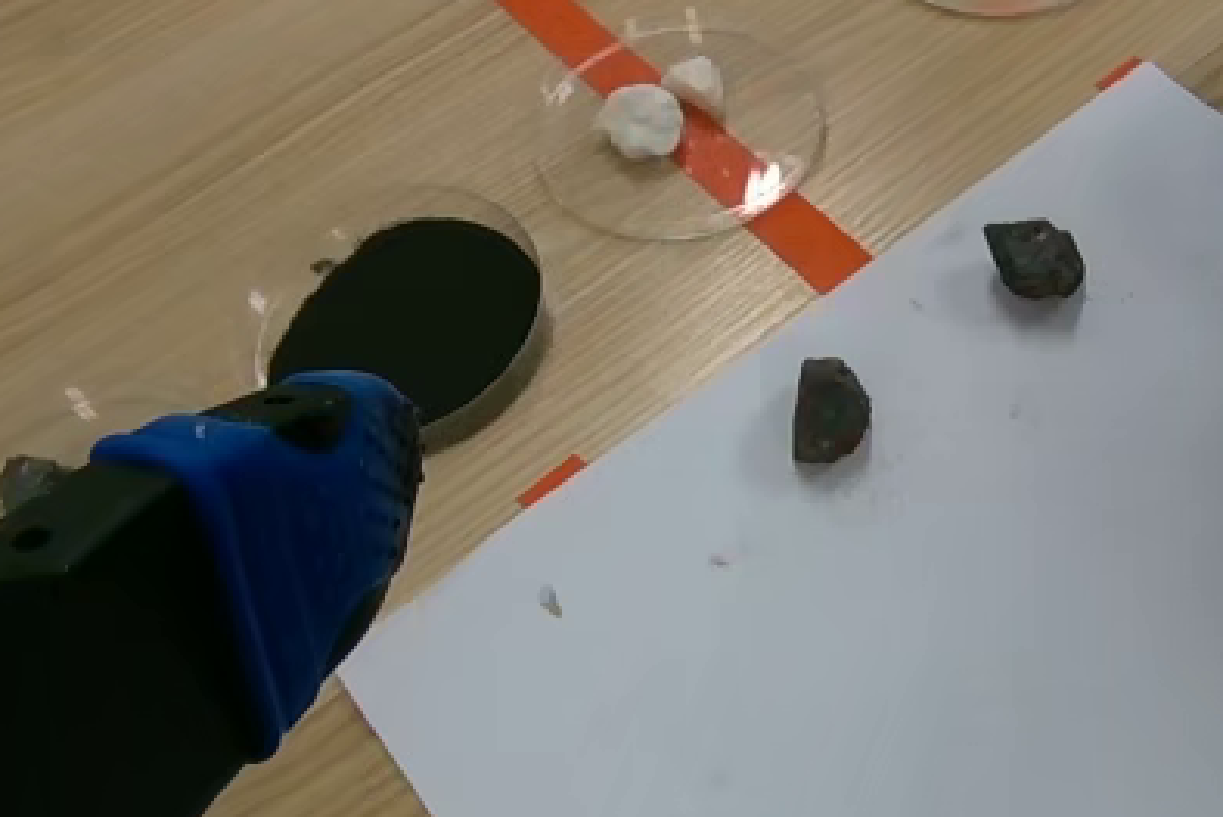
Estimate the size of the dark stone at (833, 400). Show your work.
Physical size ~ 2.5 cm
Edges: (826, 461), (839, 362)
Size in pixels = sqrt((839 - 826)**2 + (461 - 362)**2) = 100 px
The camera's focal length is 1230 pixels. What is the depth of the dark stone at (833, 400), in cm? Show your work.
Distance from the camera = focal length * physical size / size in pixels = 1230 * 2.5 / 100 = 30.8 cm
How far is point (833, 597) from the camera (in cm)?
30.1
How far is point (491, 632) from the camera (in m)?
0.303
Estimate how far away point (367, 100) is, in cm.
40.5
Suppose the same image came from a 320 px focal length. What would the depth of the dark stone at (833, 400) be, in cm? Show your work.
Distance from the camera = focal length * physical size / size in pixels = 320 * 2.5 / 100 = 8.0 cm
